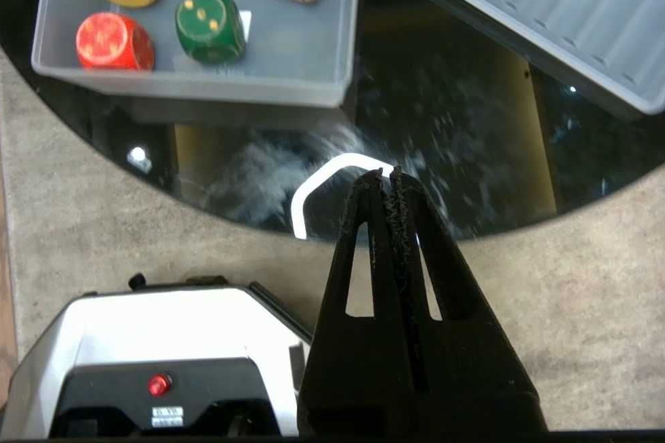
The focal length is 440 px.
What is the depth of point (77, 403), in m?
0.567
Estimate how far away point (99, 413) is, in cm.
56.7
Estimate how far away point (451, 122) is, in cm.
41.5
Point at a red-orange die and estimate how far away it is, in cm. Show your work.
Position in the image: (112, 40)
Edges: (114, 68), (116, 14)
Span in pixels = √((116 − 114)² + (68 − 14)²) = 54 px
Physical span ≈ 5.0 cm
Depth = focal length × physical span / span in pixels = 440 × 5.0 / 54 = 40.7 cm
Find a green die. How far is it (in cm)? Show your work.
Position in the image: (209, 25)
Edges: (177, 33), (240, 21)
Span in pixels = √((240 − 177)² + (33 − 21)²) = 64 px
Physical span ≈ 6.1 cm
Depth = focal length × physical span / span in pixels = 440 × 6.1 / 64 = 41.9 cm
